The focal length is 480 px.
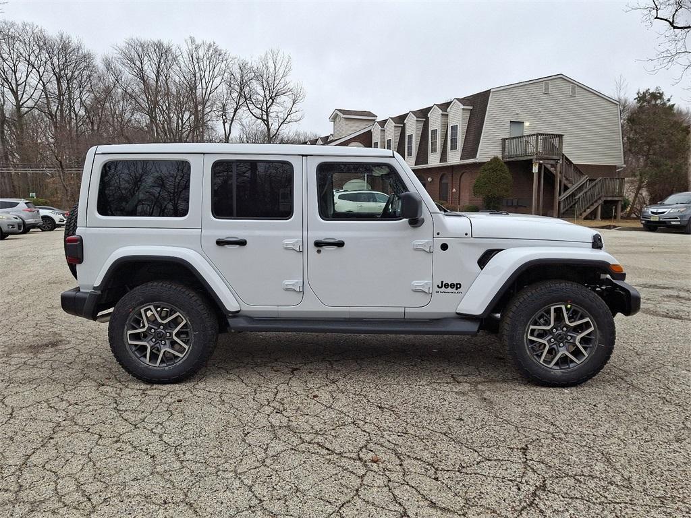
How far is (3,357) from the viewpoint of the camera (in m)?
4.68

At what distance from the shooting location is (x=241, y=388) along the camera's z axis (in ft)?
12.7

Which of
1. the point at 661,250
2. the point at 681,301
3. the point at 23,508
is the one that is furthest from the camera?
the point at 661,250

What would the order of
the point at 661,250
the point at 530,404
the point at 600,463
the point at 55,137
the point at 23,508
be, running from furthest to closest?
the point at 55,137, the point at 661,250, the point at 530,404, the point at 600,463, the point at 23,508

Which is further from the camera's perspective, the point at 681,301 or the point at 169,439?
the point at 681,301

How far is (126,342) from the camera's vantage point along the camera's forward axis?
12.9 feet

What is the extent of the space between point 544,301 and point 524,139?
84.1 feet

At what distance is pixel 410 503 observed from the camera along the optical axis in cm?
243

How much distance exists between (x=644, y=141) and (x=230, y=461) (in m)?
31.7

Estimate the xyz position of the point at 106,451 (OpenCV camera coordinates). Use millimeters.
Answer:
(-1463, 1182, 2916)

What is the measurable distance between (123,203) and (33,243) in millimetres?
15043

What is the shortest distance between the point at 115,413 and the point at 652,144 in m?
31.5

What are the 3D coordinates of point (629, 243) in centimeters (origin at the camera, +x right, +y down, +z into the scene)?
(911, -51, 1527)

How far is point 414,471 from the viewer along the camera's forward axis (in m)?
2.71

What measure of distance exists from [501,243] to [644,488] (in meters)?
1.92

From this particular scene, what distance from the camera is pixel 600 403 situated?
142 inches

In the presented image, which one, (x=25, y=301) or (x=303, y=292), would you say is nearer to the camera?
(x=303, y=292)

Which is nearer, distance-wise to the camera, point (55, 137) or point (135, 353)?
point (135, 353)

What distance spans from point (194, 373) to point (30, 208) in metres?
20.8

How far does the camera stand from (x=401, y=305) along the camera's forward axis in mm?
3955

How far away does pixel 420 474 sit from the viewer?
2682 mm

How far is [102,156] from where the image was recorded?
4.01 metres

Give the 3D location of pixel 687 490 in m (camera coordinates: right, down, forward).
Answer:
(1.82, 1.23, 2.54)
